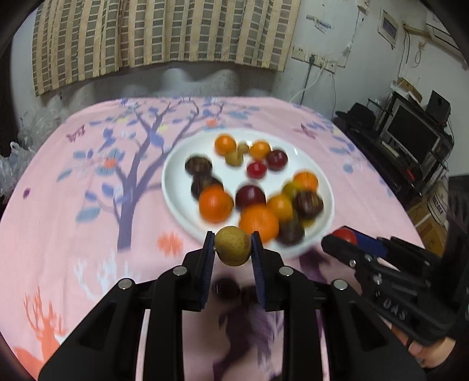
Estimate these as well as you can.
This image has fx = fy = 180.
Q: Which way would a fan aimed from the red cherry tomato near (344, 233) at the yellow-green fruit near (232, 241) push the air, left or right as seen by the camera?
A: left
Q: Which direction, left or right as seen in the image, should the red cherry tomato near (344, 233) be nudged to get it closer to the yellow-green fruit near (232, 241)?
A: left
